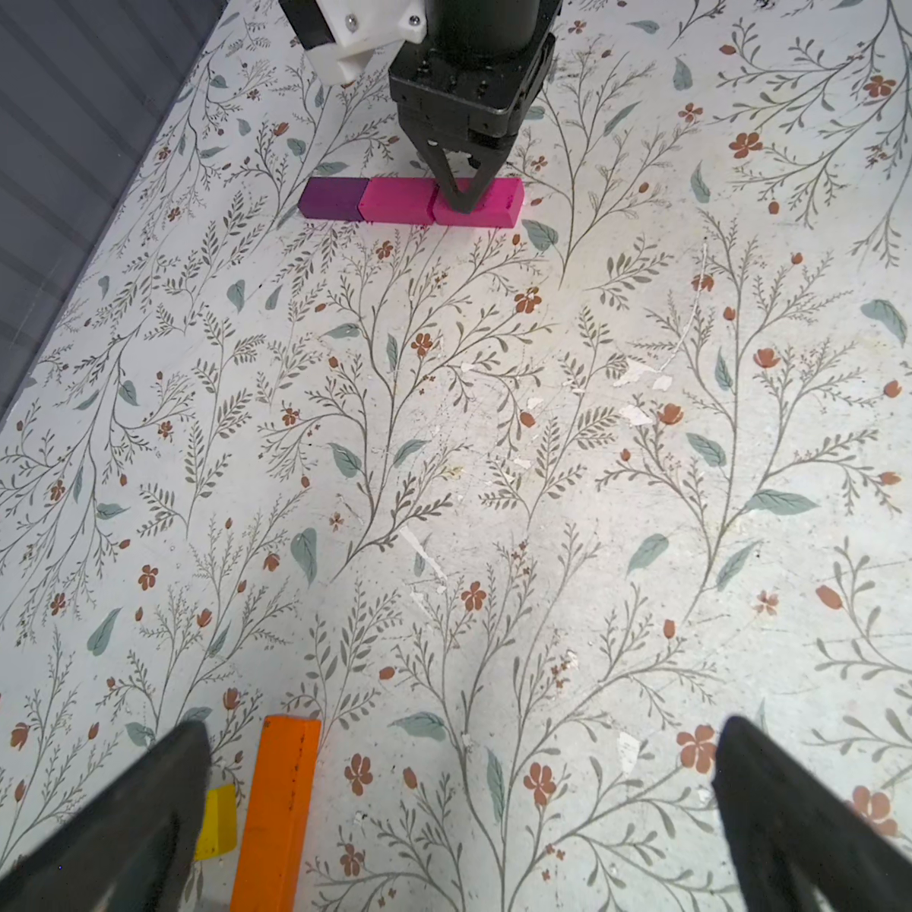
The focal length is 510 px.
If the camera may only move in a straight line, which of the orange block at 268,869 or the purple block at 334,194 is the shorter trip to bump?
The orange block.
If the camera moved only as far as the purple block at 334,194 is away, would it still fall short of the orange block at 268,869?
No.
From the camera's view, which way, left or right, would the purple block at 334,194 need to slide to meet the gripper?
Right.
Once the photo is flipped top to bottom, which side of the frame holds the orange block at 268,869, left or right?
Left.
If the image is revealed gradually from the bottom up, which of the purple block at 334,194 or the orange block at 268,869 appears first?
The orange block.
